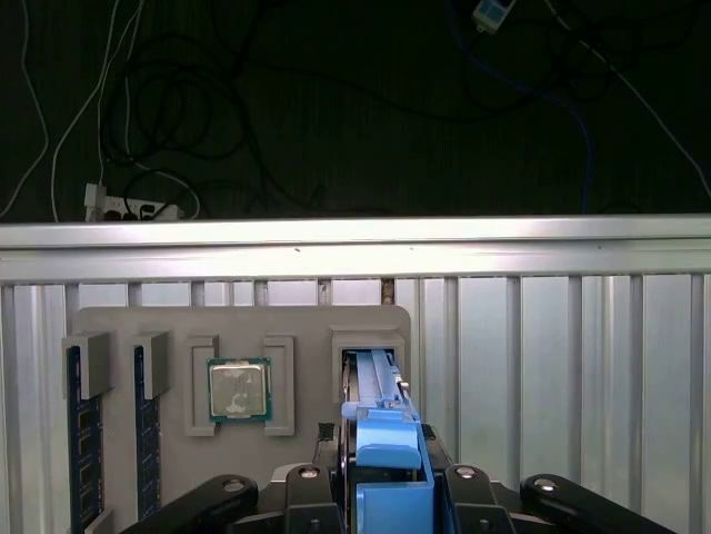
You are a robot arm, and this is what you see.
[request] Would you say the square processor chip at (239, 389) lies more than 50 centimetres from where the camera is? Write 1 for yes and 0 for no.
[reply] 0
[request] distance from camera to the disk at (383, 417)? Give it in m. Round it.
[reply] 0.13
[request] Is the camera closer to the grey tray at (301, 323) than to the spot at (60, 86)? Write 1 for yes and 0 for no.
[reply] 1
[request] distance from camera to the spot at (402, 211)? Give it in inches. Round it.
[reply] 44
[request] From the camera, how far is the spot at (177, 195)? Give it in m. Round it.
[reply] 1.10
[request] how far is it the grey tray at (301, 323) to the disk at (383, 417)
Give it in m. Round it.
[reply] 0.15
